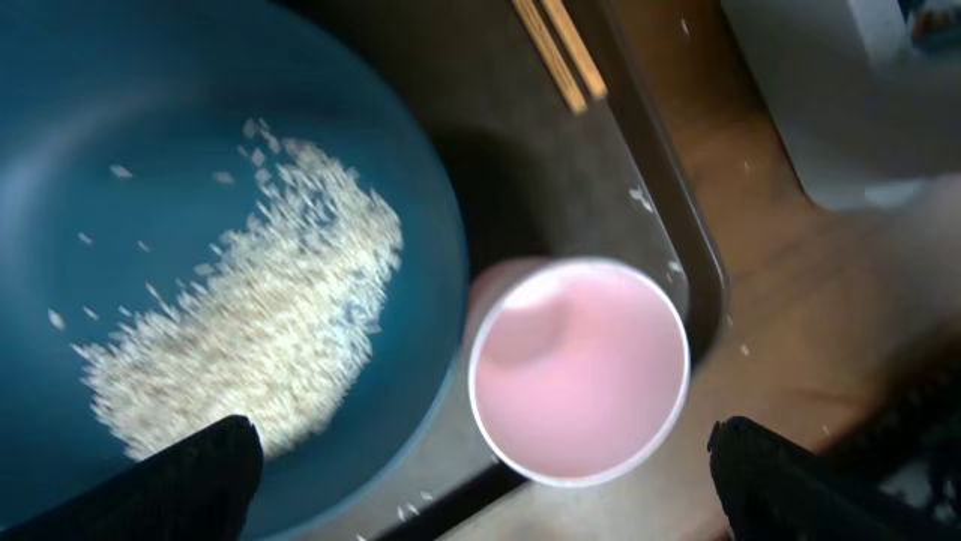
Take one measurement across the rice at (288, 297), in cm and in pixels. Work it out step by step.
Actual size ≈ 15.2 cm
Edges: (132, 456), (384, 200)
Apparent size = sqrt((384 - 132)^2 + (456 - 200)^2) = 359 px
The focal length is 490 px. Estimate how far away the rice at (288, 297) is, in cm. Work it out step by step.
Distance from the camera = focal length * actual size / apparent size = 490 * 15.2 / 359 = 20.7 cm
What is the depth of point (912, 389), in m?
0.301
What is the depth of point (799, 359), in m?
0.279
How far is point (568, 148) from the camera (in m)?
0.231
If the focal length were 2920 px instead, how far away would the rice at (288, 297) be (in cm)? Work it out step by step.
Distance from the camera = focal length * actual size / apparent size = 2920 * 15.2 / 359 = 123.6 cm
